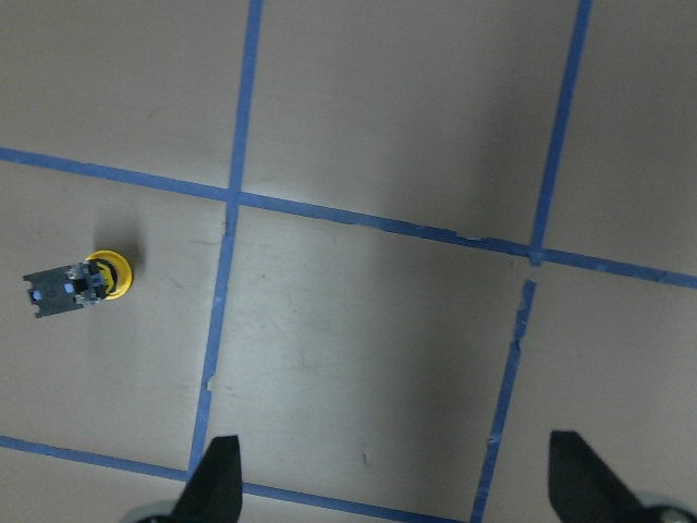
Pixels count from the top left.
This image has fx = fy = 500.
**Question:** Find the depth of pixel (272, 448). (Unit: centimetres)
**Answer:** The camera sees pixel (272, 448) at a depth of 42.3 centimetres.

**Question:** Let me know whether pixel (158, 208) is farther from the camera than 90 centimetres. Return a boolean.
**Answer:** false

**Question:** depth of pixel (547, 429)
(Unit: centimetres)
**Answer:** Seen from the camera, pixel (547, 429) lies at a depth of 42.0 centimetres.

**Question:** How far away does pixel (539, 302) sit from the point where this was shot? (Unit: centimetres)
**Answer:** The distance from the camera to pixel (539, 302) is 40.4 centimetres.

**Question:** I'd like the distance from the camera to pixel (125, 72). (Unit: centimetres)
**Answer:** From the lens, pixel (125, 72) is about 38.1 centimetres away.

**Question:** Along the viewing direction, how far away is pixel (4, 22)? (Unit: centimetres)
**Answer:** Pixel (4, 22) has a depth from the camera of 37.6 centimetres.

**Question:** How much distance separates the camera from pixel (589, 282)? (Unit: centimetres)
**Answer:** Judging by eye, pixel (589, 282) is 40.2 centimetres from the camera.

